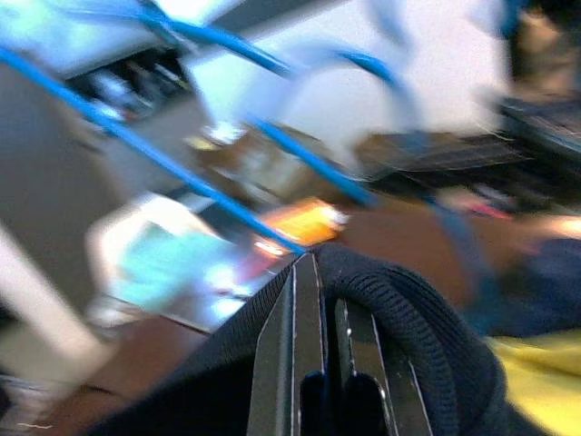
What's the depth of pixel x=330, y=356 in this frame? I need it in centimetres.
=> ~6.9 centimetres
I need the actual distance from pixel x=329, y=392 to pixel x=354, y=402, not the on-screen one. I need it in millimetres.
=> ~4 millimetres
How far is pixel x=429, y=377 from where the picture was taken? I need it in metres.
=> ~0.066 metres
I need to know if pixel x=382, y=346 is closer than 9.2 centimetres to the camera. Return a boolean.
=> true
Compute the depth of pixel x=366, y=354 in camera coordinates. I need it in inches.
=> ~2.5 inches
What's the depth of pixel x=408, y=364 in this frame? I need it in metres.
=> ~0.064 metres
